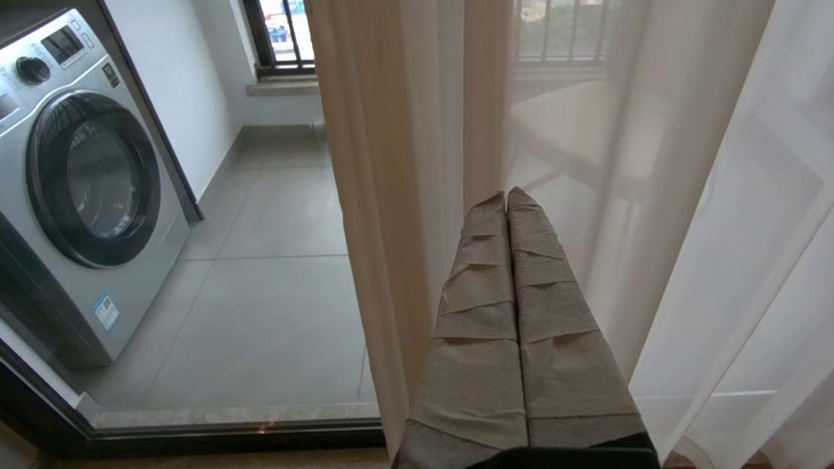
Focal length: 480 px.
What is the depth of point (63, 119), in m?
1.174
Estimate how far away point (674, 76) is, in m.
0.525
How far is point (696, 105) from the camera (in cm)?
54.5
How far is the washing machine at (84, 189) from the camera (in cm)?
132.9
